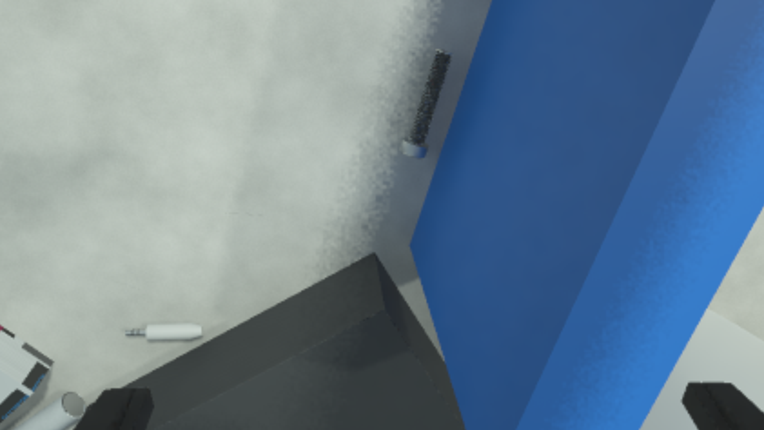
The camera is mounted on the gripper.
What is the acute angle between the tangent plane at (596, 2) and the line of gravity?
0 deg.
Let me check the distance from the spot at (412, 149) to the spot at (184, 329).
18 centimetres.
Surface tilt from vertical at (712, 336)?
7 deg.
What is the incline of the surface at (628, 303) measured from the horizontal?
0 deg.
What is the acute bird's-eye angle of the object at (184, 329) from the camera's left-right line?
2 deg.
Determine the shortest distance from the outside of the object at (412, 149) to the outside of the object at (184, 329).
17 centimetres.
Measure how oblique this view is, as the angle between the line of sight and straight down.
24 deg.
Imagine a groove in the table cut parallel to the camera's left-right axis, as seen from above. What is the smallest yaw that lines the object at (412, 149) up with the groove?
74 deg.
